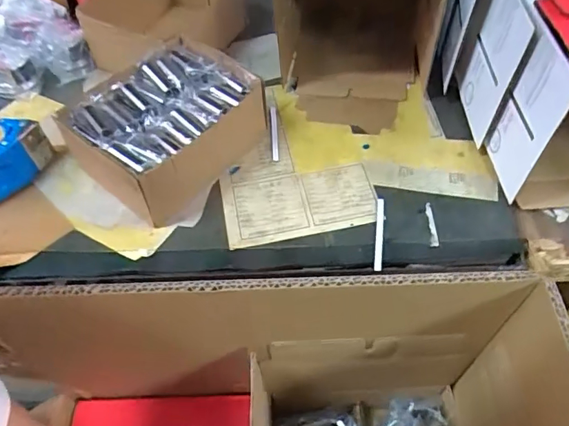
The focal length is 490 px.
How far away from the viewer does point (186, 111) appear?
0.567m

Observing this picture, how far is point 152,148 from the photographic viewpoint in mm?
536

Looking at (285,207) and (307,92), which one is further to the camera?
(307,92)

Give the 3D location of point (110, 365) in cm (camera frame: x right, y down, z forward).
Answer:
(-14.2, 12.5, 40.1)

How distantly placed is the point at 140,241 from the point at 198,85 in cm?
19.7

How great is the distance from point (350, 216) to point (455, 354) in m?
0.206

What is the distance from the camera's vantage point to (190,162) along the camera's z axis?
1.733 feet

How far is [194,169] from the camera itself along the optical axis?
54.3 cm

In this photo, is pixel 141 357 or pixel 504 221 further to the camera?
pixel 504 221

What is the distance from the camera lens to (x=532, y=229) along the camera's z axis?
0.532m

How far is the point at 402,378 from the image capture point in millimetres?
435

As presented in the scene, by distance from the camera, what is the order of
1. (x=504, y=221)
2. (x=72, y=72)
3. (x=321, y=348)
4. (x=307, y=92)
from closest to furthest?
(x=321, y=348) → (x=504, y=221) → (x=307, y=92) → (x=72, y=72)

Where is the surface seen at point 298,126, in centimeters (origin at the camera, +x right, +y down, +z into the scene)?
(1.9, -11.4, 64.2)

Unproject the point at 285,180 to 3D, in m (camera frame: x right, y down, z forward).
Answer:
(0.001, -0.039, 0.583)

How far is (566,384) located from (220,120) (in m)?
0.415

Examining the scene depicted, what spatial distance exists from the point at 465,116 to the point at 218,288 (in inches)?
17.72

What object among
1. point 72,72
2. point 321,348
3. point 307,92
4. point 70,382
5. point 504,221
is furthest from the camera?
point 72,72

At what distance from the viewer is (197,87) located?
0.583m

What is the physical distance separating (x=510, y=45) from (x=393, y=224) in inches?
8.61

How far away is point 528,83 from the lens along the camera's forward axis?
1.553 ft

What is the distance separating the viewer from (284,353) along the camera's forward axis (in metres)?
0.379

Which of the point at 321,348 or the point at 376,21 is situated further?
the point at 376,21

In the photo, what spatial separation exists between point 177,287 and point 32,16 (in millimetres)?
607
